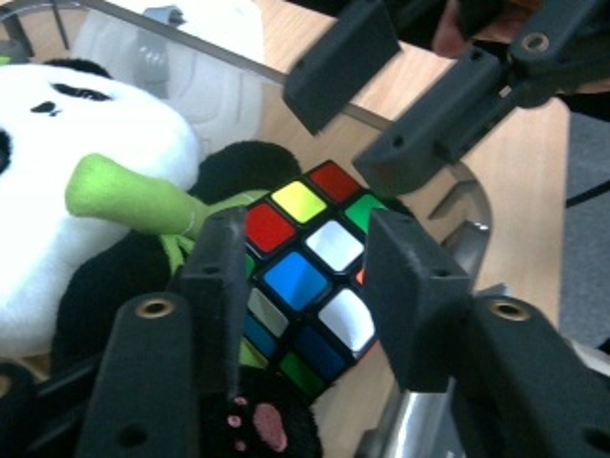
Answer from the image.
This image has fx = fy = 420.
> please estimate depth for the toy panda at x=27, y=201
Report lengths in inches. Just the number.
5.0
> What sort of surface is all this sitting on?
The things sit in a clear, see-through container on a light wood-coloured tabletop.
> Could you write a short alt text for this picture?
Black gripper fingers close in on a scrambled puzzle cube lying beside a plush panda with a green bamboo stalk.
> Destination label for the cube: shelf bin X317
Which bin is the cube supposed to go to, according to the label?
The label says the cube should go to shelf bin X317.
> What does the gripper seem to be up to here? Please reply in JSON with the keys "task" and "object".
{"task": "reaching in to grasp an object", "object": "puzzle cube"}
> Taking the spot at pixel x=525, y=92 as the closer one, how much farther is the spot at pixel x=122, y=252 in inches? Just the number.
1.2
